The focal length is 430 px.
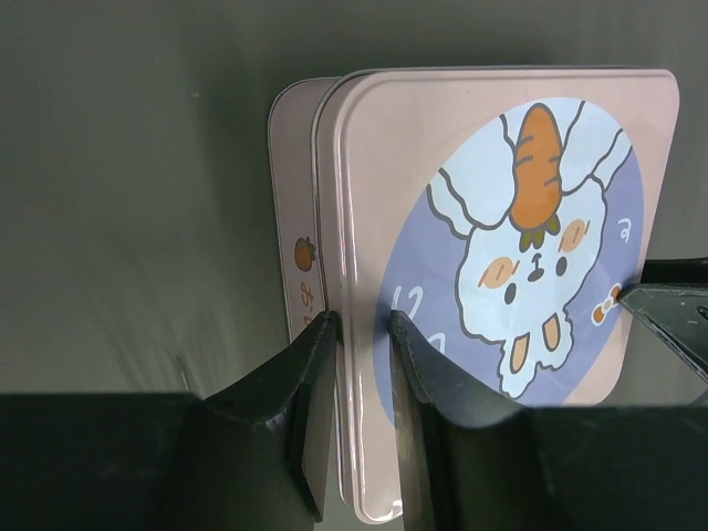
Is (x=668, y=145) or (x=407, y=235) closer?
(x=407, y=235)

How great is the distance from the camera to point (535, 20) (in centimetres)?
21.3

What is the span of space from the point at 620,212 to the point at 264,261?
0.536 ft

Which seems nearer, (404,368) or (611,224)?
(404,368)

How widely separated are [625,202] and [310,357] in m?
0.174

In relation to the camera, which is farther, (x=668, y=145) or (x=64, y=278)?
(x=668, y=145)

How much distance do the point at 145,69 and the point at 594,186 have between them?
0.587 ft

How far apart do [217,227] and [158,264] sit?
0.084ft

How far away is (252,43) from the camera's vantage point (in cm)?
15.4

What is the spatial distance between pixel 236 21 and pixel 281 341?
5.10 inches

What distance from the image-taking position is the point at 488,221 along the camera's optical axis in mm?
159

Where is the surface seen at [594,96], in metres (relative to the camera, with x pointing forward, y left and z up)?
(0.166, -0.091, 0.066)

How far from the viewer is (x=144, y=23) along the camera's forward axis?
0.449 ft

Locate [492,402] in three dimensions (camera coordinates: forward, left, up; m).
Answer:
(0.075, -0.023, -0.024)

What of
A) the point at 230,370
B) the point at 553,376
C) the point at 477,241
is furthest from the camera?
the point at 553,376

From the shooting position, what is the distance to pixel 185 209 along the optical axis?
6.32 inches

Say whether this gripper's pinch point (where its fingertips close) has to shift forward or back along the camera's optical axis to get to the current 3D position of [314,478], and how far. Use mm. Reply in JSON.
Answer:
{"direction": "back", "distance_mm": 66}

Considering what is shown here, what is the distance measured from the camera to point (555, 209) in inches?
6.95

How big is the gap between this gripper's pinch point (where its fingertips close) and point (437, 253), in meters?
0.035

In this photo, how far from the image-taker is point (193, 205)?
0.529 feet

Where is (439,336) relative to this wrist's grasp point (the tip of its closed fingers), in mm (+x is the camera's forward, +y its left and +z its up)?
(15, -29, -8)

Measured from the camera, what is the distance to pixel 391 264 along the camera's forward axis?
0.466 ft

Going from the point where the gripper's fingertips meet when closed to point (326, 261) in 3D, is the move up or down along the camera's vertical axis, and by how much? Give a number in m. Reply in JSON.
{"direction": "up", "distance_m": 0.021}

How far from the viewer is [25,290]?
143mm

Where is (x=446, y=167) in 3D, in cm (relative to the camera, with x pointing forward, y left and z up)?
(14.2, -2.8, 3.2)

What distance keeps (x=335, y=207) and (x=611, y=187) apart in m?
0.134

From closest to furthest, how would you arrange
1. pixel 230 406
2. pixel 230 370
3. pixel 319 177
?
pixel 230 406 → pixel 319 177 → pixel 230 370
